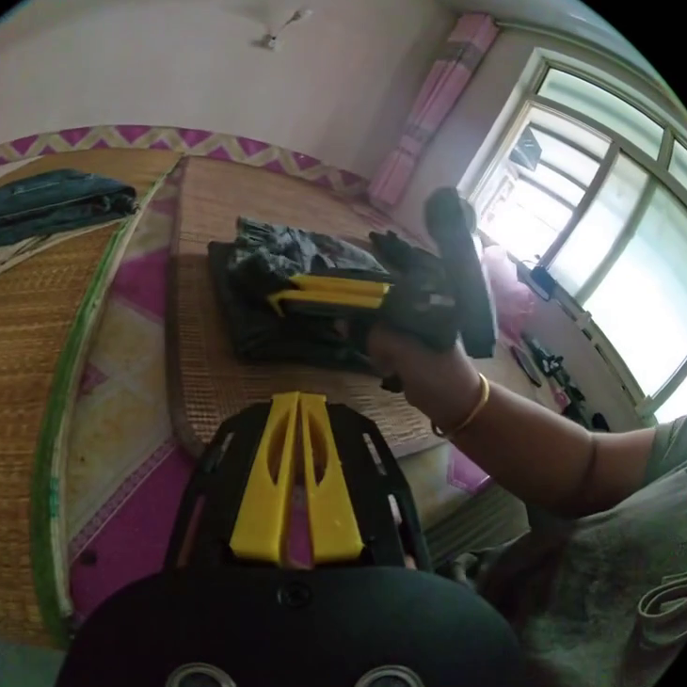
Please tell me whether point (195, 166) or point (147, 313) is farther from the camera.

Point (195, 166).

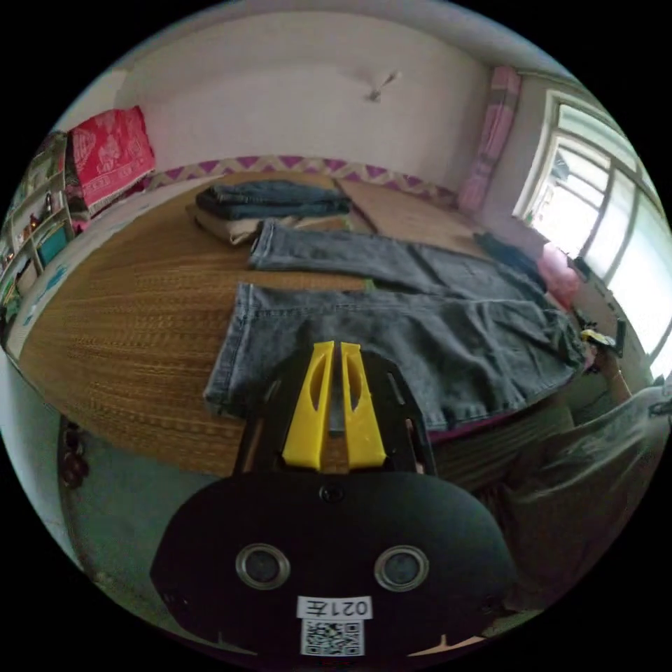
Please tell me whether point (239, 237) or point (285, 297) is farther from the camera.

Point (239, 237).

